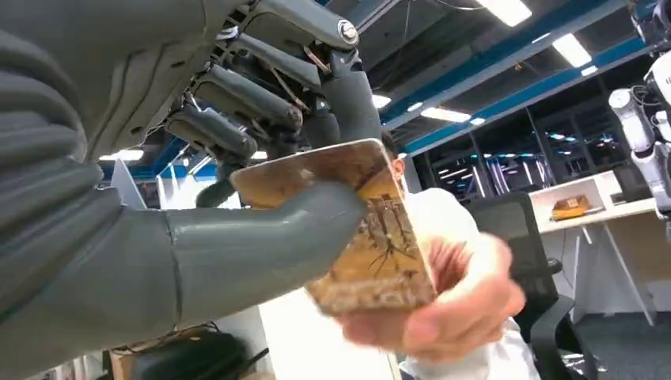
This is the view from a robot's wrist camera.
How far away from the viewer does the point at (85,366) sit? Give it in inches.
38.4 inches
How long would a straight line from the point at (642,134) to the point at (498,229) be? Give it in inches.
31.9 inches
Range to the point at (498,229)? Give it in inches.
41.1 inches
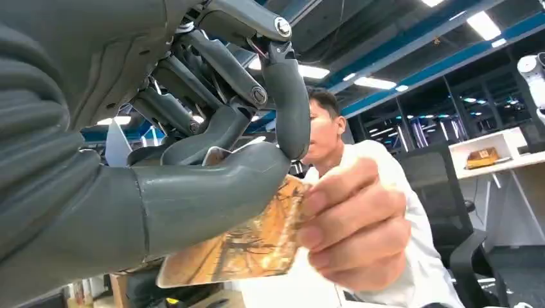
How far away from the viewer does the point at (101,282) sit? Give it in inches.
40.5 inches
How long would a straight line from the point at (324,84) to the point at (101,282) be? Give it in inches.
119.6 inches
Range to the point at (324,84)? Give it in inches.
135.4 inches
